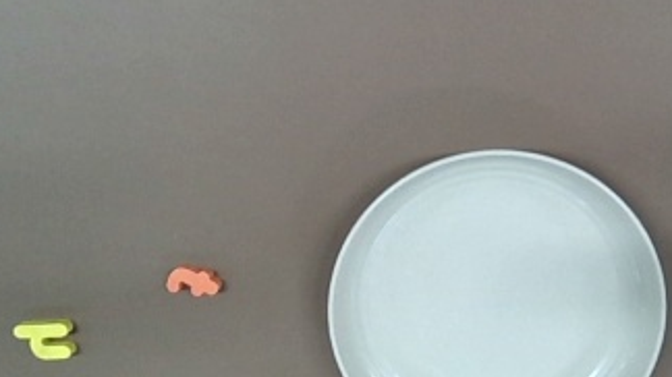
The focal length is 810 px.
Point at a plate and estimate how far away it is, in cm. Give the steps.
Position in the image: (498, 291)
Endpoints: (330, 309), (664, 309)
Size in pixels = 664 - 330 = 334 px
Physical size ≈ 19.8 cm
Depth = focal length × physical size / size in pixels = 810 × 19.8 / 334 = 48.0 cm
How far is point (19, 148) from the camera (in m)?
0.480
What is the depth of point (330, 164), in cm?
48.0
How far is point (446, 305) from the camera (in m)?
0.491
